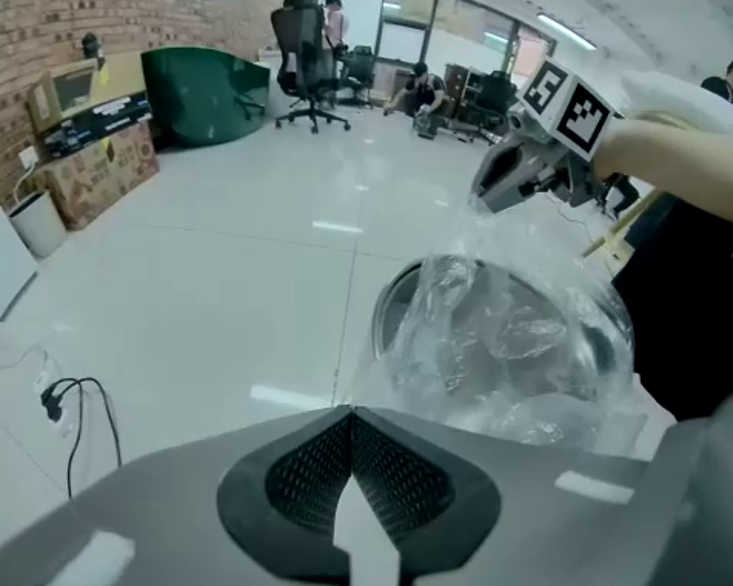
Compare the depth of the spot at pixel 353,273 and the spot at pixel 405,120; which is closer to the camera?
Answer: The spot at pixel 353,273.
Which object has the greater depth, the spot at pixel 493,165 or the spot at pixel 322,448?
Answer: The spot at pixel 493,165.
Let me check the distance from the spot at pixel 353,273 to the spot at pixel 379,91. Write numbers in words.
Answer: Four hundred sixty-one centimetres.
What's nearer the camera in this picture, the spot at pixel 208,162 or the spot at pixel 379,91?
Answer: The spot at pixel 208,162.
